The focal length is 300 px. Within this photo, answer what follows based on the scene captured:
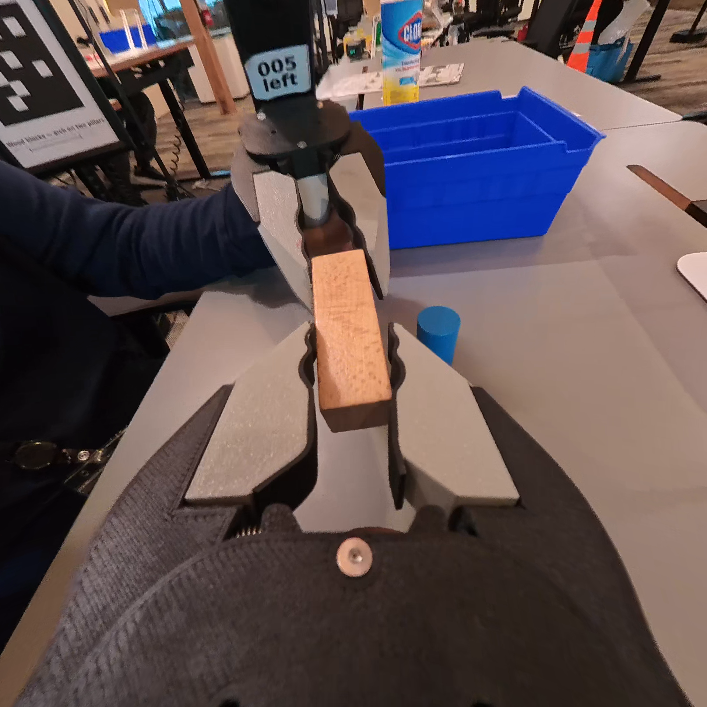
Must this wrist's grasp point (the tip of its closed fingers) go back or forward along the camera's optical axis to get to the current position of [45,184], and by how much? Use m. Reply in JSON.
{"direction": "forward", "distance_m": 0.182}

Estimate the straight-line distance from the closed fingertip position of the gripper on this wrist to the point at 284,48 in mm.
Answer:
172

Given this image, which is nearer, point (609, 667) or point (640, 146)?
point (609, 667)

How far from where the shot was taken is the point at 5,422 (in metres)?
0.274

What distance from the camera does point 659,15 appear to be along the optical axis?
2668 mm

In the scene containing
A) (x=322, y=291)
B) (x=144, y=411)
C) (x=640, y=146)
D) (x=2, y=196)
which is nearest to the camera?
(x=322, y=291)

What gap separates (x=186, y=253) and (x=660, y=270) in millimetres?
506

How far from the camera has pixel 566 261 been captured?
1.059 feet

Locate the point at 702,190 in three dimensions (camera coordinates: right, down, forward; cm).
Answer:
(44.5, -20.8, 37.8)

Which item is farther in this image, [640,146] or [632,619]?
[640,146]

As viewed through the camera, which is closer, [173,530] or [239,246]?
[173,530]

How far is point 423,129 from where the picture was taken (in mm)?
432

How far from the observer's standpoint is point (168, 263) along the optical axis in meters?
0.357

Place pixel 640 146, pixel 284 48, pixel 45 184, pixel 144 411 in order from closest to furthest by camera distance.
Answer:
pixel 284 48 → pixel 144 411 → pixel 45 184 → pixel 640 146

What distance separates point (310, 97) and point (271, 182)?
0.080 meters

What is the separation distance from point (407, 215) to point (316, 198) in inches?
6.06

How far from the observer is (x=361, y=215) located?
0.172m

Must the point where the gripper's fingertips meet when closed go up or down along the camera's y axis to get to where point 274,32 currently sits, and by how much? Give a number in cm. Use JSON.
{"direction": "up", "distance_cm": 16.6}

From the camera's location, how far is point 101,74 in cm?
143.7

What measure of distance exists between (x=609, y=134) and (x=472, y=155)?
0.453m

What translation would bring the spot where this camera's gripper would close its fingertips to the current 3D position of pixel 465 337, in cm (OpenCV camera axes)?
(10.4, -0.1, 12.2)

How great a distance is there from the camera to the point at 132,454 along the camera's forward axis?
0.782ft

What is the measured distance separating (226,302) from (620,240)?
17.98 inches

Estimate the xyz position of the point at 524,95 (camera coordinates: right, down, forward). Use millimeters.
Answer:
(227, -344, 395)

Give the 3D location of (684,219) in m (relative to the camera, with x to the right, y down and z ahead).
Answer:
(0.385, -0.156, 0.345)

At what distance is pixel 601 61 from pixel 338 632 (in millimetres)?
4759

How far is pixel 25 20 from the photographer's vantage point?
544mm
